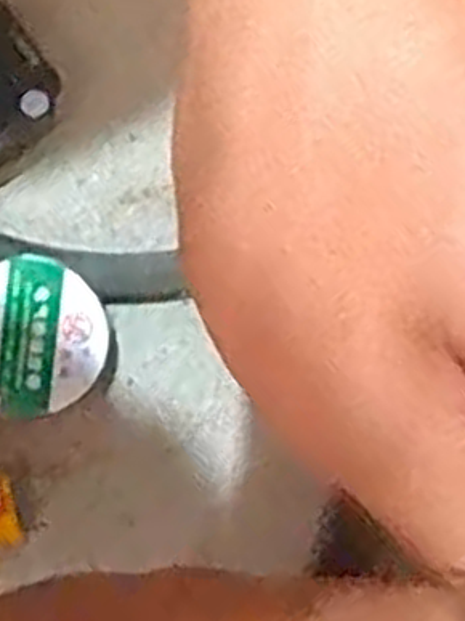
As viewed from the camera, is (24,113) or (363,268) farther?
(24,113)

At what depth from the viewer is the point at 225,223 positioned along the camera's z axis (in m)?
0.153

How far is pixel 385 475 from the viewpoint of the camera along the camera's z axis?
15.1 centimetres

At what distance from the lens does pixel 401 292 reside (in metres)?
0.139

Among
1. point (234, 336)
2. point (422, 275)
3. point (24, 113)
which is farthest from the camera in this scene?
point (24, 113)

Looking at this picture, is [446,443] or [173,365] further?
[173,365]

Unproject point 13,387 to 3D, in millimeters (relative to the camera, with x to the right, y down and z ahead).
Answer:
(-77, 27, 390)

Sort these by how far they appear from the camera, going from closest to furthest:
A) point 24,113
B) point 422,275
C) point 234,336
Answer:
1. point 422,275
2. point 234,336
3. point 24,113

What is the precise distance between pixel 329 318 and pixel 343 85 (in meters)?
0.030

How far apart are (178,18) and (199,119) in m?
0.301

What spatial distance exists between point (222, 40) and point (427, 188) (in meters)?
0.037

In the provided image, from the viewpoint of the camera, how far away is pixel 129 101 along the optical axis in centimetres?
43.3

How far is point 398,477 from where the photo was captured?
150 mm

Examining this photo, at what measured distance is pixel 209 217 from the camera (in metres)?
0.157

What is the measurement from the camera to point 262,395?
16.2 cm

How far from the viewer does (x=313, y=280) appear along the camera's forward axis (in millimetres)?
145

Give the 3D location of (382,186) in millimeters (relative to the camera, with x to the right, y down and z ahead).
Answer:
(19, -15, 139)

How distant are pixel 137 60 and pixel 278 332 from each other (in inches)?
12.03

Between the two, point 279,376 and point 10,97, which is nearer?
point 279,376

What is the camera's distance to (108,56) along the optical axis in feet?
1.430

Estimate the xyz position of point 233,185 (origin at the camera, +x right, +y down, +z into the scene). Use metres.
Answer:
(0.000, -0.017, 0.150)

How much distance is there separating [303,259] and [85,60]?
31.2 cm
